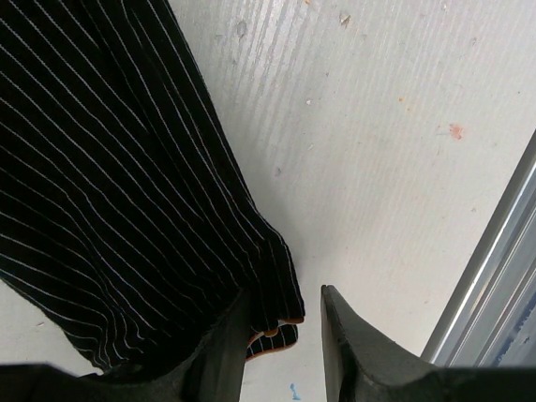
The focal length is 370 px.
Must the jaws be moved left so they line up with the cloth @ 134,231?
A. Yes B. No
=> A
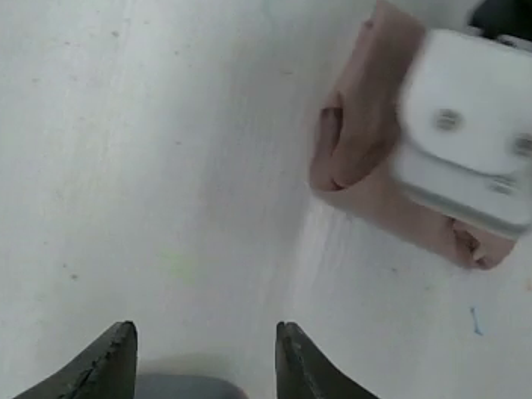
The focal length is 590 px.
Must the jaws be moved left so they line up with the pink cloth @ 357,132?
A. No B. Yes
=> A
